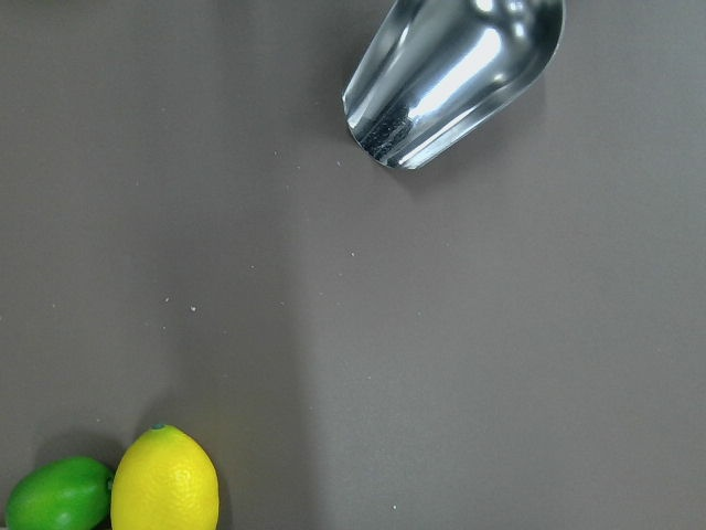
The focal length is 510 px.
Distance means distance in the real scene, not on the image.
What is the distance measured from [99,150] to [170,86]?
0.219ft

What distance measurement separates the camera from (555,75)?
0.341m

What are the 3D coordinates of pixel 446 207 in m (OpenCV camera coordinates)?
(0.063, -0.038, 0.348)

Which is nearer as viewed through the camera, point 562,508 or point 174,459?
point 174,459

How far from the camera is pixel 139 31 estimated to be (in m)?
0.350

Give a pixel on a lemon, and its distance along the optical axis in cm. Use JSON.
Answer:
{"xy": [166, 480], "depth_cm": 31.5}

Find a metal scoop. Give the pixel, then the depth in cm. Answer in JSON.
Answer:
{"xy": [452, 78], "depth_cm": 31.9}

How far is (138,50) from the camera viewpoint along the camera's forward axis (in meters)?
0.351

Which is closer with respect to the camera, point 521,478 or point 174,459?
point 174,459

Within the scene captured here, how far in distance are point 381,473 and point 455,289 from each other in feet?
0.460

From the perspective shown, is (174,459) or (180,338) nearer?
(174,459)

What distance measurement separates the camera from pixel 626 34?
337 mm

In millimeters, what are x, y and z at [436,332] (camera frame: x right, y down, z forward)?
(57, 48, 354)

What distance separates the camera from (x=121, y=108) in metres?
0.353

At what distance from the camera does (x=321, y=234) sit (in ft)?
1.157

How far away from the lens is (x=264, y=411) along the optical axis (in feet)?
1.187

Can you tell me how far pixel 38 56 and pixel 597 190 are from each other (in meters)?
0.396

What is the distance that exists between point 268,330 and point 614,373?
0.242 meters

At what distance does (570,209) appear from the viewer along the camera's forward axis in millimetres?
345
